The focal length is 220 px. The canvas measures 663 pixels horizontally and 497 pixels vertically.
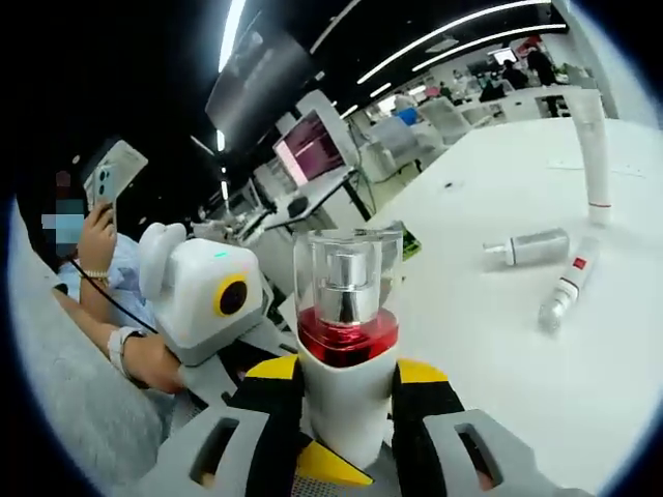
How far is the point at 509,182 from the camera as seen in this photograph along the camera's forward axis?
347 mm

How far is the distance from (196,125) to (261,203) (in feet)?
7.555

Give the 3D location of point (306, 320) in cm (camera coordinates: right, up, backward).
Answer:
(-1.6, -2.5, -8.7)

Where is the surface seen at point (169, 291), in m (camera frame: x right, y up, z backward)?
(-0.098, -0.018, -0.092)

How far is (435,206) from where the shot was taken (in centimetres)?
44.9

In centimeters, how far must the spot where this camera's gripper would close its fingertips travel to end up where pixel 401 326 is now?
15.0

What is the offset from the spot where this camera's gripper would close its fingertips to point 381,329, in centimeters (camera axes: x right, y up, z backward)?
(0.3, 2.8, 4.7)

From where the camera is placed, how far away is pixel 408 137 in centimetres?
231.4

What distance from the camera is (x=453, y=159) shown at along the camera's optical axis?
0.622 m

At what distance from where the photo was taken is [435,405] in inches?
2.46

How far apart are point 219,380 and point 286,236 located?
1.730 m

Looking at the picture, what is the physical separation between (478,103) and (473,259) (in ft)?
8.604

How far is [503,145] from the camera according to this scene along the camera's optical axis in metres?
0.495

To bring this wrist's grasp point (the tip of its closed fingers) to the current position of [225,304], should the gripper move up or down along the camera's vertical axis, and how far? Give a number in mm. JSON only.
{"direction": "up", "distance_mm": 30}

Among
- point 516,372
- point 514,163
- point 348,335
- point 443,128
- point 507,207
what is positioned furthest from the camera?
point 443,128

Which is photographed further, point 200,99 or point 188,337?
point 200,99

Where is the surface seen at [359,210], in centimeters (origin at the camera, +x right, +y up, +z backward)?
(6.2, 20.3, -89.5)

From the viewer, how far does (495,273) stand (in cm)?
23.0

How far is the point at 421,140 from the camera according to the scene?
225.9 centimetres

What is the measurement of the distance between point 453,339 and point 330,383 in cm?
17.8

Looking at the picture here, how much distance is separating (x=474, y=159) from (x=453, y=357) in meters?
0.600

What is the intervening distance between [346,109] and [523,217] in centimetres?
535.1

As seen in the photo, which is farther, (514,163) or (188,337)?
(514,163)

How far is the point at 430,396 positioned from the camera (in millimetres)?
70

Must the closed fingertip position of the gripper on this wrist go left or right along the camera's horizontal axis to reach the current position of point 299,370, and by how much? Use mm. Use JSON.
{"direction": "left", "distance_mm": 33}

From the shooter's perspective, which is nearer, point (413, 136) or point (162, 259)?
point (162, 259)

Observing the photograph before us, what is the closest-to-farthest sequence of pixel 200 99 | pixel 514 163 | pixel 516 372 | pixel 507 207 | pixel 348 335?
1. pixel 348 335
2. pixel 516 372
3. pixel 507 207
4. pixel 514 163
5. pixel 200 99
